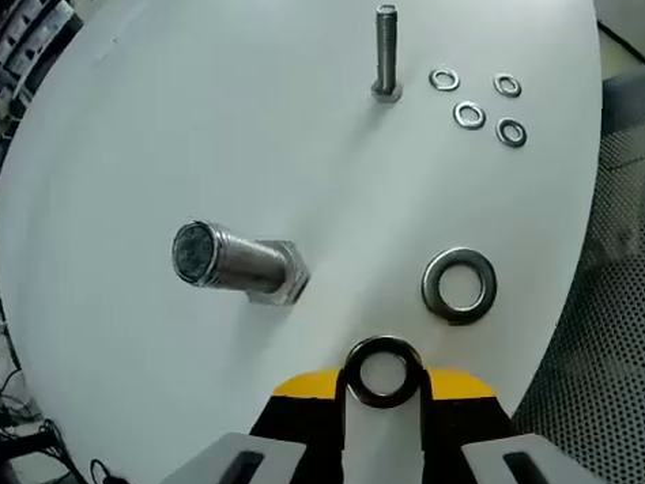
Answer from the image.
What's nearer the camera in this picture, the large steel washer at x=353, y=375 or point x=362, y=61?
large steel washer at x=353, y=375

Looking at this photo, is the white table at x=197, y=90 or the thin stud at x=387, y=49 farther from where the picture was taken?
white table

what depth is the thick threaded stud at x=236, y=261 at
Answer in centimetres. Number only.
9

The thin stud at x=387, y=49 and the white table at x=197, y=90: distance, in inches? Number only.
6

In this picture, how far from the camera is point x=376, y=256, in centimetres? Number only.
13

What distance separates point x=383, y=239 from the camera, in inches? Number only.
5

